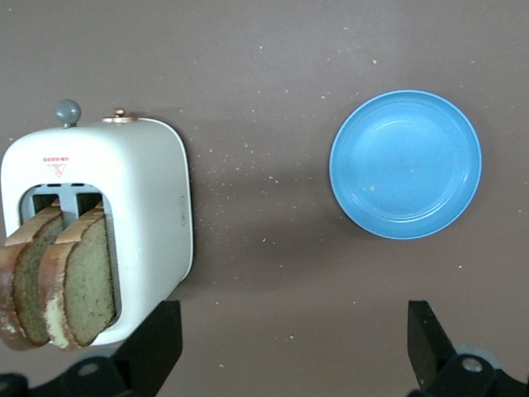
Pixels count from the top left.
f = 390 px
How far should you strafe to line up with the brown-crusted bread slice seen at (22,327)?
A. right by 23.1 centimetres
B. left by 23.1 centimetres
B. left by 23.1 centimetres

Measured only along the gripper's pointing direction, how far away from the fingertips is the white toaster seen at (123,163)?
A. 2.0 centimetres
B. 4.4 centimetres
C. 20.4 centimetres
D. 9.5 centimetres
C. 20.4 centimetres

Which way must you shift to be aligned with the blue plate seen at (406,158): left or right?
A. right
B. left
A. right

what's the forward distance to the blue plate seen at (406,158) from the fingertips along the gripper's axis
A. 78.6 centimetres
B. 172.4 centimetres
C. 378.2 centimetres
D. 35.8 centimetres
D. 35.8 centimetres

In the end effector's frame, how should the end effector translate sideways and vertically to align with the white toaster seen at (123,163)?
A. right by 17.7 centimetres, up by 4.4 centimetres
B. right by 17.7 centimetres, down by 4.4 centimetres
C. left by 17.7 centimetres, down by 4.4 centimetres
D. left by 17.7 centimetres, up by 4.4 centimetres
D. left by 17.7 centimetres, up by 4.4 centimetres

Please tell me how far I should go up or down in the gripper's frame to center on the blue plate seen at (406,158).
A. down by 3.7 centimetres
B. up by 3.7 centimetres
B. up by 3.7 centimetres

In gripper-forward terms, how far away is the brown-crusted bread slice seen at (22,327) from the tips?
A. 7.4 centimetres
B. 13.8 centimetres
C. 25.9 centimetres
B. 13.8 centimetres

